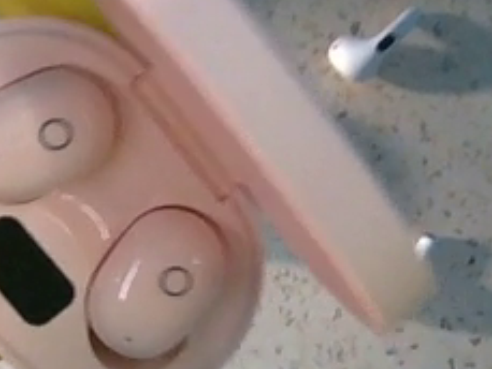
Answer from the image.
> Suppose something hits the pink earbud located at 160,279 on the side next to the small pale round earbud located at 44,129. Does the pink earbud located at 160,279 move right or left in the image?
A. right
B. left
A
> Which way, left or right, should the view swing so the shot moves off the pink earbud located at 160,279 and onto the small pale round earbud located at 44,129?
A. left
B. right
A
